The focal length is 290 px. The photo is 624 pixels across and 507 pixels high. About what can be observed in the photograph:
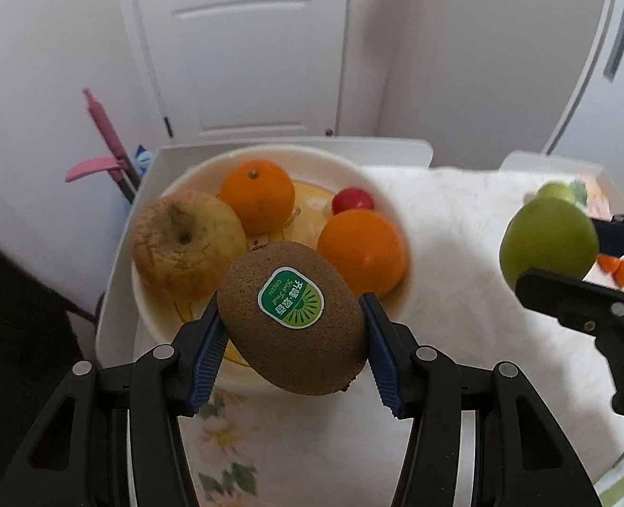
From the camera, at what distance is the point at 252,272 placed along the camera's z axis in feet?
0.31

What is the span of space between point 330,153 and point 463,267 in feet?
0.48

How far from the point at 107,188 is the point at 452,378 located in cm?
96.9

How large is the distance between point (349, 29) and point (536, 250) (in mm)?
1031

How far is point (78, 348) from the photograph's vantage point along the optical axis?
1.267 ft

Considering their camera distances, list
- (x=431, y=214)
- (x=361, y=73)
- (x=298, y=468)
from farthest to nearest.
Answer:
1. (x=361, y=73)
2. (x=431, y=214)
3. (x=298, y=468)

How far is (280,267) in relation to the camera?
9.5 centimetres

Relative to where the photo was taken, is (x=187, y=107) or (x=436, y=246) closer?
(x=436, y=246)

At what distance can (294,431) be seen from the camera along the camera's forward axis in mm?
152

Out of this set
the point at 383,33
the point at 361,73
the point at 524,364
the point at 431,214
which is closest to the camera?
the point at 524,364

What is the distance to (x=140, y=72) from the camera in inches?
31.52

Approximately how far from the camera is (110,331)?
15.1cm

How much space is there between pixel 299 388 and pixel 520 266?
0.09m

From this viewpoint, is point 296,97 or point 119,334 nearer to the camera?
point 119,334

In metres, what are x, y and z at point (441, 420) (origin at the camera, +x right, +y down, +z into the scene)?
(0.030, 0.039, 0.054)

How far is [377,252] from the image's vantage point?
16.8cm

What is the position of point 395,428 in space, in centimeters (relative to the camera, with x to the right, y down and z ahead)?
(5.3, 11.2, 15.4)

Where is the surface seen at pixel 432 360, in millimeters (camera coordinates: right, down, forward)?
(34, 31, 74)

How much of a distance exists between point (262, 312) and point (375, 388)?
0.396 feet

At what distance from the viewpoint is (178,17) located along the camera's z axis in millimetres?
661

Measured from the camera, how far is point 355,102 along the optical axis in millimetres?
1050

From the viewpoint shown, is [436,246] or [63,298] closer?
[436,246]

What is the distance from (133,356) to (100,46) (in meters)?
0.93
